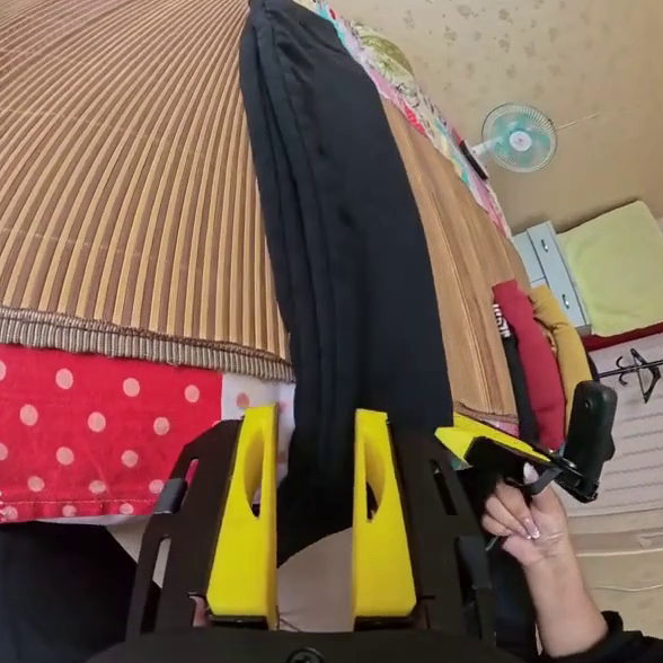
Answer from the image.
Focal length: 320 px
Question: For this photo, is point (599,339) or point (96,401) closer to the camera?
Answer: point (96,401)

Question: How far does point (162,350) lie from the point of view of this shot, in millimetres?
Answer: ~145 millimetres

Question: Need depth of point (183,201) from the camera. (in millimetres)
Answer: ~193 millimetres

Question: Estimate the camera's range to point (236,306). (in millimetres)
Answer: ~187 millimetres

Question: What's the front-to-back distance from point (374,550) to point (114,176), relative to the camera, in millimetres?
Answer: ~101 millimetres

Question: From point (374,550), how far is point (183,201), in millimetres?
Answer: ~218 millimetres

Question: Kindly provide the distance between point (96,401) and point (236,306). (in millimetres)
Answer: ~94 millimetres

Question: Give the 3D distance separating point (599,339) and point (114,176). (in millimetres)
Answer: ~3190 millimetres

